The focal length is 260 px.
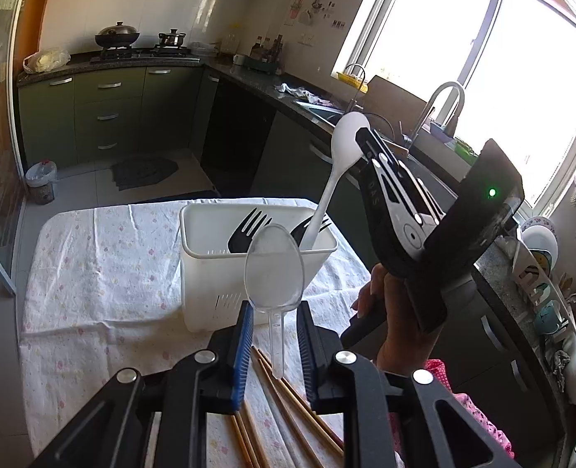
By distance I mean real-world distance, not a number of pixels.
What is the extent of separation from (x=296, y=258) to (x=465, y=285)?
0.130 metres

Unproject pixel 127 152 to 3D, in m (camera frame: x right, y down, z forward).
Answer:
(-1.135, -0.603, 1.493)

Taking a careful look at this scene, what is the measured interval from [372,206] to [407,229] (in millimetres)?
26

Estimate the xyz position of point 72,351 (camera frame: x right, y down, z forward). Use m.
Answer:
(-0.254, 0.137, 0.197)

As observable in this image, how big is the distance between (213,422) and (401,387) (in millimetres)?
243

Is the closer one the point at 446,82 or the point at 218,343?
the point at 218,343

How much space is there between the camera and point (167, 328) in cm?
27.5

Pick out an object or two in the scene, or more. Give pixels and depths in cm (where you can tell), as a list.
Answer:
- white caddy (209, 274): 20.1 cm
- white spoon (343, 158)
- tablecloth (110, 274): 29.3 cm
- clear spoon (274, 267)

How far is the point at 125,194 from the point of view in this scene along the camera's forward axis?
4.471ft

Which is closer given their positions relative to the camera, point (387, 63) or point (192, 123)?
point (387, 63)

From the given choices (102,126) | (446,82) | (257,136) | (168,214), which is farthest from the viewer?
(102,126)

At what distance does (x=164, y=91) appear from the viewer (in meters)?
1.350

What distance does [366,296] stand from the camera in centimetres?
20.5

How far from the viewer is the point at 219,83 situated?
1.276 m

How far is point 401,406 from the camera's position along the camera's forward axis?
0.202 feet

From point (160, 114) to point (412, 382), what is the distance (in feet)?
6.175

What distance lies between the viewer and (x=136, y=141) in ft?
4.869

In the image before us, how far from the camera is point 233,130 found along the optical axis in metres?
1.270
